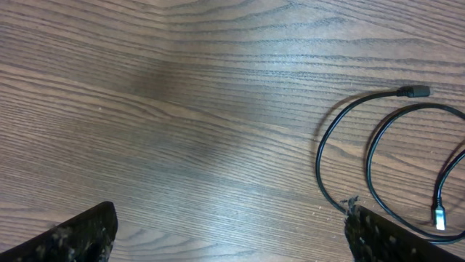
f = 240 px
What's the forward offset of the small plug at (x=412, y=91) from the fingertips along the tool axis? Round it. Approx. 17 centimeters.
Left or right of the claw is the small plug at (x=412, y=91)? For the small plug at (x=412, y=91), it's right.
